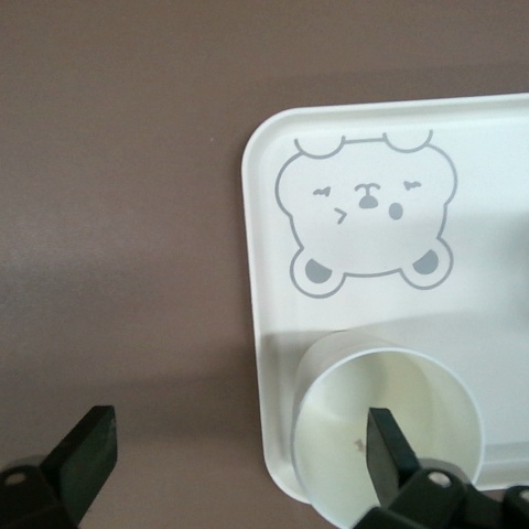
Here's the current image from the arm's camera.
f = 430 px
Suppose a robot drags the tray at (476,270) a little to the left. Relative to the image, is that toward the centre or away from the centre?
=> toward the centre
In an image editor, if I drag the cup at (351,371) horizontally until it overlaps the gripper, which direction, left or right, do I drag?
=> left
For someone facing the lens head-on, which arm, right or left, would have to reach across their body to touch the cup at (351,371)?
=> right
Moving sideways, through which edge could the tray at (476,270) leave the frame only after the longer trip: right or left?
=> left
